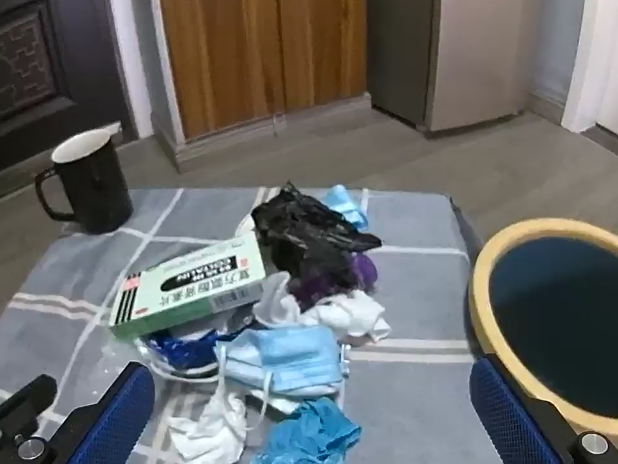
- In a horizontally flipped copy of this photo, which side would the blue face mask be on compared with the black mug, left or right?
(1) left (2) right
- (1)
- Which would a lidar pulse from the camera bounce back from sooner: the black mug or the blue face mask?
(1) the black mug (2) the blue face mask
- (2)
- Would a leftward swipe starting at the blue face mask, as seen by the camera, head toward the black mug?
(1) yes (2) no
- (1)
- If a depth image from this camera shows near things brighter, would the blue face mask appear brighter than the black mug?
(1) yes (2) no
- (1)
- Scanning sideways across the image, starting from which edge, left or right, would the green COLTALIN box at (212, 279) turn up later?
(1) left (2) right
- (2)
